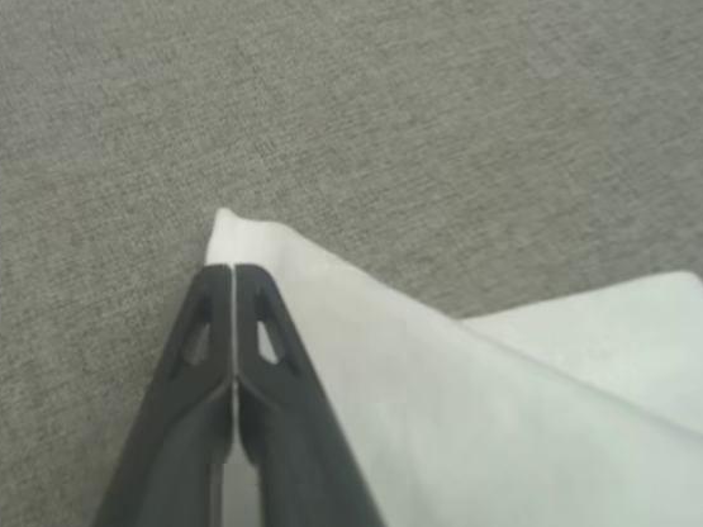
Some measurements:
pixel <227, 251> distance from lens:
118 mm
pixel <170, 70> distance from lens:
148 mm
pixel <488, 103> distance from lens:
165 mm
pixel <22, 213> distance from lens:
118 mm
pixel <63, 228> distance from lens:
119 mm
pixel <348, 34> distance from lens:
168 mm
